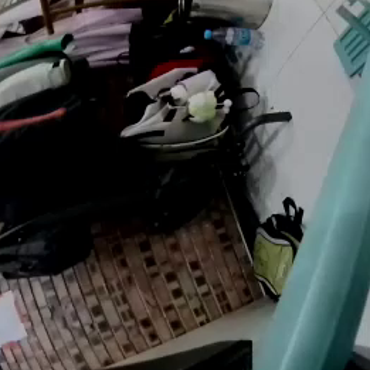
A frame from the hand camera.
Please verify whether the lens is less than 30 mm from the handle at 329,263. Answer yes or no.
no

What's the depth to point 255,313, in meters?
~0.692 m

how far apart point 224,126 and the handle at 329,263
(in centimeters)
~75.9 cm

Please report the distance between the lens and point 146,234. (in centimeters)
~94.9 cm

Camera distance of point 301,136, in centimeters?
~60.9 cm

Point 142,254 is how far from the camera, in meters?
~0.919 m

